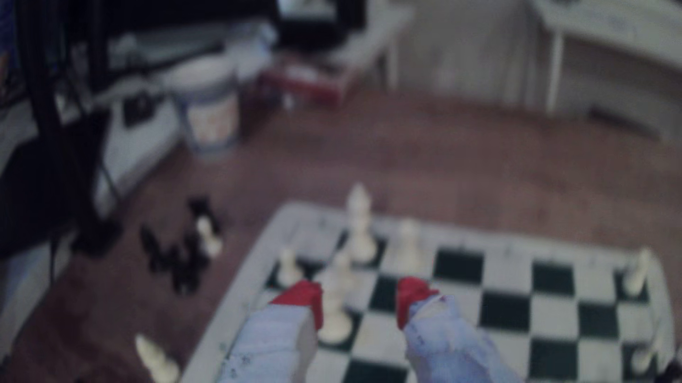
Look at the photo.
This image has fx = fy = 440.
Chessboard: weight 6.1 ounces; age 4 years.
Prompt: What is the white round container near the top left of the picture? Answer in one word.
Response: Bucket

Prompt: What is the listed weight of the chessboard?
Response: 6.1 ounces

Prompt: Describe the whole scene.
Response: A gripper with red-tipped fingers reaches over a green and white chessboard on a brown table, with several cream chess pieces standing on it. A cluster of black pieces and a few cream ones lie off the board to the left. Behind them are a white tub, a red item and other blurry clutter, with another white table in the background.

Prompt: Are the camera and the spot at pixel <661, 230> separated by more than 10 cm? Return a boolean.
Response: True

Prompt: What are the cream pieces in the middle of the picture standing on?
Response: A chessboard

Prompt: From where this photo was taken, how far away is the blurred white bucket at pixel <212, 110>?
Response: 39.0 cm

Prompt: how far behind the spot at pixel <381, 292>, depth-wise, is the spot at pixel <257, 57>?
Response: 38.3 cm

